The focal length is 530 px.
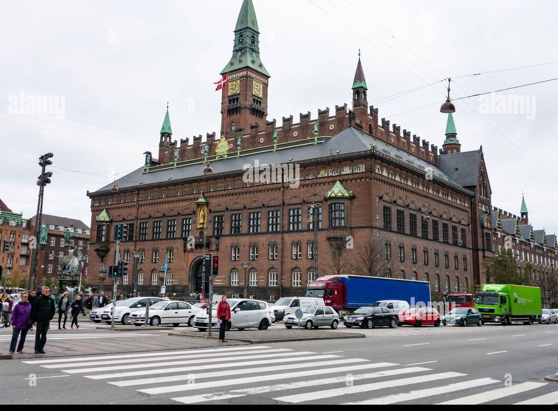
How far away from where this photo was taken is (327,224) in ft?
174

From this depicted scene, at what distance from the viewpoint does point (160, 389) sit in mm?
9175

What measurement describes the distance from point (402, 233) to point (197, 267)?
2465cm

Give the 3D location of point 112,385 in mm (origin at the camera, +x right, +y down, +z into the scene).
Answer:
(-2988, 3218, 9458)

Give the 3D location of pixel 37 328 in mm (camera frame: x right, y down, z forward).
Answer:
(-6221, 3153, 13534)

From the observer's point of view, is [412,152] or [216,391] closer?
[216,391]

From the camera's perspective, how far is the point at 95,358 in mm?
13466

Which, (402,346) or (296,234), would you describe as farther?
(296,234)

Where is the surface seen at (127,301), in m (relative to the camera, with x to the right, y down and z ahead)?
(-8.52, 5.41, 29.66)

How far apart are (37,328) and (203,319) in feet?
36.2

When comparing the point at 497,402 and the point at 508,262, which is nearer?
the point at 497,402

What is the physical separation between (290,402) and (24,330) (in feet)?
29.0

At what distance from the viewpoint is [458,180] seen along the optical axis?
7240 centimetres

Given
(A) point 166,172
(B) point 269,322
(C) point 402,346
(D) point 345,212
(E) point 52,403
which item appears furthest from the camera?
(A) point 166,172

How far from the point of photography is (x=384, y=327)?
32.1 meters

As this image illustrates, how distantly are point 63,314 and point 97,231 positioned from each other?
4809cm

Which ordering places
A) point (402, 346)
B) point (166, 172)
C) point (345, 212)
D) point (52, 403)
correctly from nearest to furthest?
point (52, 403) < point (402, 346) < point (345, 212) < point (166, 172)

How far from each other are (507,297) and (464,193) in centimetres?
3142

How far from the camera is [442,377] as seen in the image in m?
11.3

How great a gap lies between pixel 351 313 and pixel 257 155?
34.0 metres

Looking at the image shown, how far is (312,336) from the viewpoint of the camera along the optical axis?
21.7 meters

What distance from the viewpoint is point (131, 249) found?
72.2 metres

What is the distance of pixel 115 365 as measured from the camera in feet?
39.9
